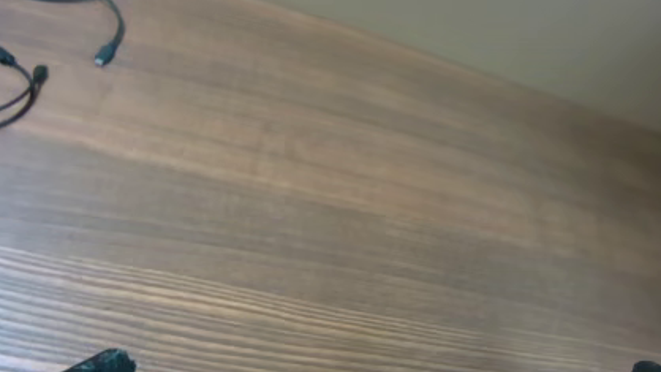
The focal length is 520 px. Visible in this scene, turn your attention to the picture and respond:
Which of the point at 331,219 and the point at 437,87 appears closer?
the point at 331,219

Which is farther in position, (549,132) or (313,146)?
(549,132)

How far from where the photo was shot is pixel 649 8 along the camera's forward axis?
77.6cm

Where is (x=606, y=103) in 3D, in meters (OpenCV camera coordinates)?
(0.517, -0.155, 0.914)

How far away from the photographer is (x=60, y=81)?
1.818 feet

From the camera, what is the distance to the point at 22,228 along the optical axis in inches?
17.09

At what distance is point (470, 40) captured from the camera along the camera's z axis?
834mm

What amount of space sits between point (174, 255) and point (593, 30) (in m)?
0.739

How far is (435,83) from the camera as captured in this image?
0.795 metres

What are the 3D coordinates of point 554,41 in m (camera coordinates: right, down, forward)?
(0.374, -0.241, 0.827)

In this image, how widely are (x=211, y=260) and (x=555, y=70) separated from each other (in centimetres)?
69.6

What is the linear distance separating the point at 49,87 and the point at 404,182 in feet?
1.266

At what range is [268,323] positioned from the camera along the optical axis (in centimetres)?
44.1

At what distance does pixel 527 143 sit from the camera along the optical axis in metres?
0.765

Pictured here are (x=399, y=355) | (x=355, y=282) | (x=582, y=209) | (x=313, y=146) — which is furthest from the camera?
(x=582, y=209)

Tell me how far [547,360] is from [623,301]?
17.3 centimetres

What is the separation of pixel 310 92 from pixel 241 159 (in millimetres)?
164

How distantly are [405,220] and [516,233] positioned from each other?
15.4 cm

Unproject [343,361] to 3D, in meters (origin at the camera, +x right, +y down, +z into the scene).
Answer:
(0.012, 0.150, 0.437)

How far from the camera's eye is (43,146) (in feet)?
1.621

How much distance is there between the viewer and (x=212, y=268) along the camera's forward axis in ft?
1.511

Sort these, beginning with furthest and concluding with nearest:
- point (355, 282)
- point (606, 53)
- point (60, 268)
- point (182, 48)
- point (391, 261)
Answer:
point (606, 53)
point (182, 48)
point (391, 261)
point (355, 282)
point (60, 268)
